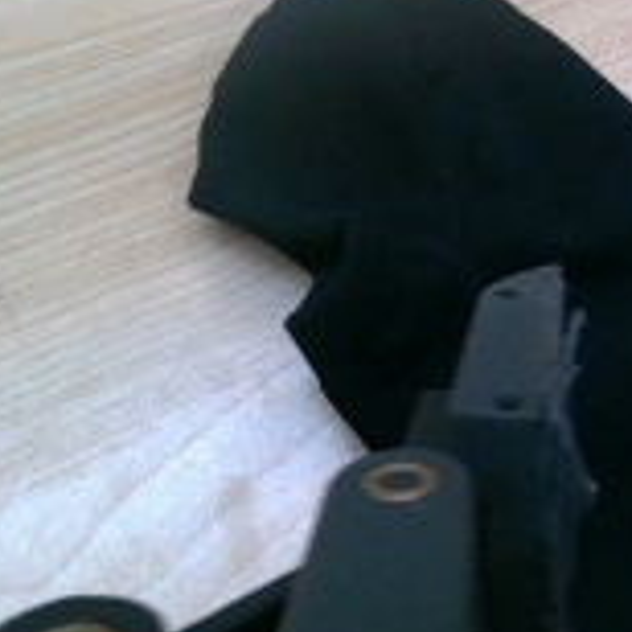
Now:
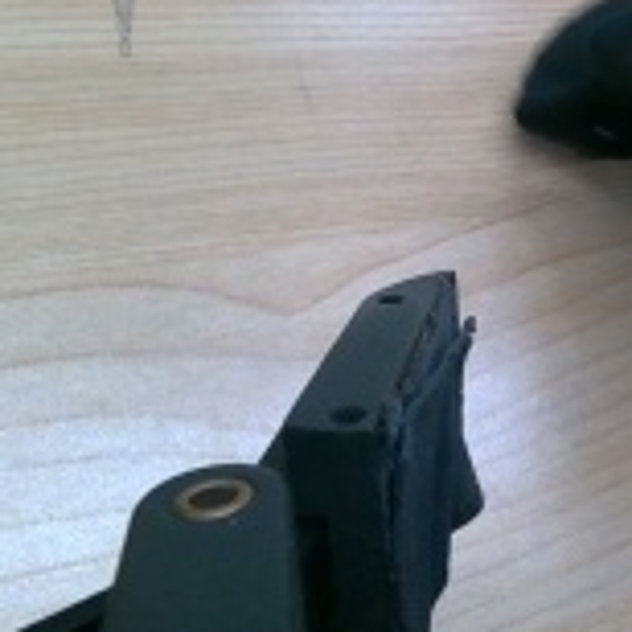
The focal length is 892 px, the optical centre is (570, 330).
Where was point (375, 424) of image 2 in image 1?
on the gripper
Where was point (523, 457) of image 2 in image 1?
out of view
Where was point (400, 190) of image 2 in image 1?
[138, 383]
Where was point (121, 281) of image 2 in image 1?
out of view
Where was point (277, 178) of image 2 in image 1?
out of view
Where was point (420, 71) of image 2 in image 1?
[133, 214]
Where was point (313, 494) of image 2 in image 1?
on the gripper
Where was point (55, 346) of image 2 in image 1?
out of view
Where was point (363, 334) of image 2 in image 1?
on the gripper
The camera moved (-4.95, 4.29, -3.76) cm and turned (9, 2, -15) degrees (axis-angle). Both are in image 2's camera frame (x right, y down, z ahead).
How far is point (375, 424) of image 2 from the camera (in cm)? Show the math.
Match in image 1: it moves with the camera, so can't triangulate
Depth ≈ 7.4 cm
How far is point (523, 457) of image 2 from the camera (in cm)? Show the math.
Match in image 1: out of view, so can't triangulate
Depth ≈ 17.6 cm
